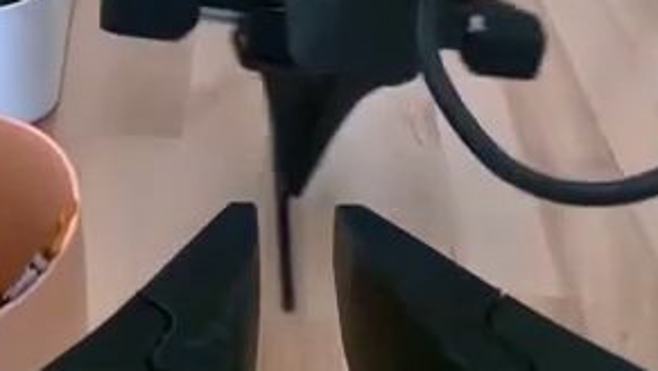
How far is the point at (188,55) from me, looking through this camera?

42.8 centimetres

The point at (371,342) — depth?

8.8 centimetres

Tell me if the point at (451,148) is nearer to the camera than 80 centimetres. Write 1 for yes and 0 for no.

1

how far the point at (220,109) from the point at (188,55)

5.1 centimetres

